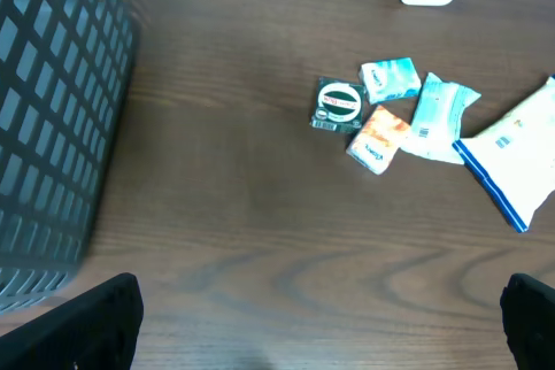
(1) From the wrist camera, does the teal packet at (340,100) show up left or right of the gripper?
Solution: Right
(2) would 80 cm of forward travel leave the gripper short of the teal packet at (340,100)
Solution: No
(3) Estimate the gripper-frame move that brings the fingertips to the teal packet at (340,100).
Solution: Right by 2.7 cm, down by 6.7 cm, forward by 39.8 cm
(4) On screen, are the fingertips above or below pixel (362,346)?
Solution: Above
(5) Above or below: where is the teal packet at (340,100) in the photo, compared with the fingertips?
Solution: Above
